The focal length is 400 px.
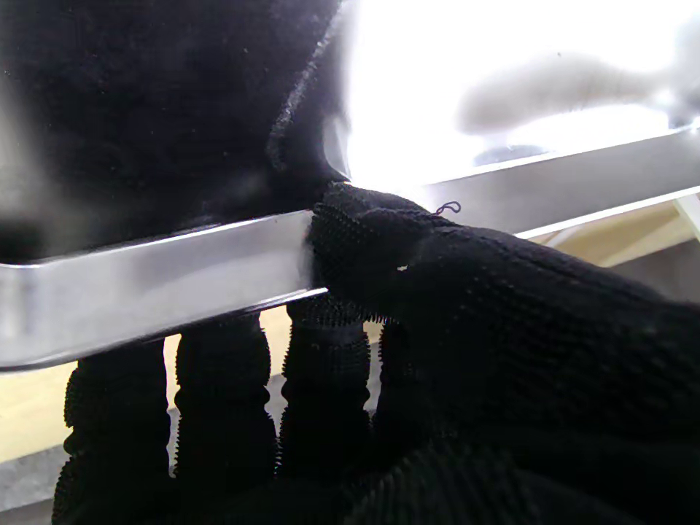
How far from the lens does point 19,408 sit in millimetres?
234

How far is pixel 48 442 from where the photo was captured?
0.349 m

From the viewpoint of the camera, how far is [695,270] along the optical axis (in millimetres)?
462

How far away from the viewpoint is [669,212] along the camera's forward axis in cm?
33.4

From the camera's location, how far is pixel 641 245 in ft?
1.390
